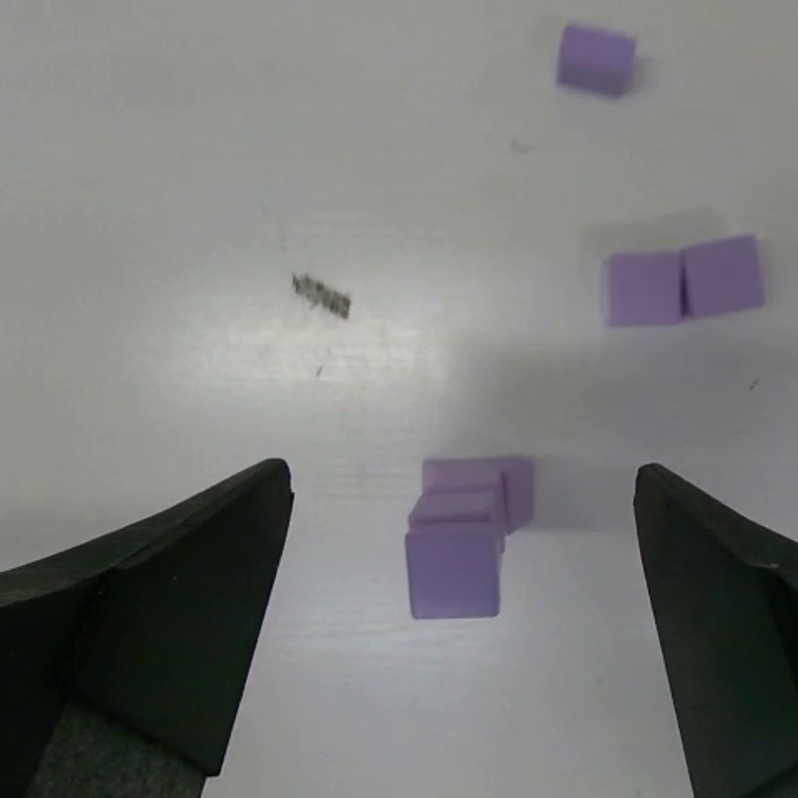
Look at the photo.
Which way in the image should the block located at 642,278 be dragged so it ends up nearer the small lilac cube located at 454,557, right or left? -> left
A lid slides in horizontally and hides the block located at 642,278 only after hiding the small lilac cube located at 454,557. From which side of the image does it enter: right or left? -> left
A graduated filter darkens the photo progressively toward its bottom edge. Which of the small lilac cube located at 454,557 or the block located at 642,278 gets darkened more? -> the small lilac cube
